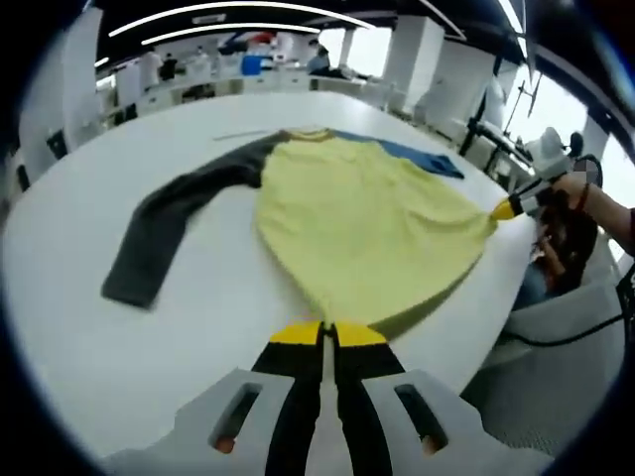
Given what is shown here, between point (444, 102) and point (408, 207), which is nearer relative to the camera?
point (408, 207)

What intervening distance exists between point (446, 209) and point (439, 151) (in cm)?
38.6

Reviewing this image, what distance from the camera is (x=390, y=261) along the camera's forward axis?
211 millimetres

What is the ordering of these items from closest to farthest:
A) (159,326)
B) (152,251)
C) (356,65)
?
(159,326) → (152,251) → (356,65)

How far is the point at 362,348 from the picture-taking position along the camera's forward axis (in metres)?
0.083

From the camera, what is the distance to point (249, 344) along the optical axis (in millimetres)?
145

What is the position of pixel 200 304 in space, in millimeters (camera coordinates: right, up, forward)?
(-112, -64, 158)

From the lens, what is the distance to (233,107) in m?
0.579

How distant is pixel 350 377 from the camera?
6.4cm

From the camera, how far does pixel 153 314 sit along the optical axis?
0.447 ft

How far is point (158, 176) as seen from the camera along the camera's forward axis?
0.898ft

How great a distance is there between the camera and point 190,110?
0.559m

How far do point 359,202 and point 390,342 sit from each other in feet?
0.584

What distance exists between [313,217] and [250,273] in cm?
9.3

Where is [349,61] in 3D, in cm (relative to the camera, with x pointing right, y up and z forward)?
(65.5, 471.9, 434.8)

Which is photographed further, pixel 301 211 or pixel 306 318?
pixel 301 211

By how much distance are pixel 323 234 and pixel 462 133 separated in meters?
2.188

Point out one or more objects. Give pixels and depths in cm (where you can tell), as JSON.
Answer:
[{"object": "white table", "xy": [78, 298]}, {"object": "shirt", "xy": [357, 227], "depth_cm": 23.8}]
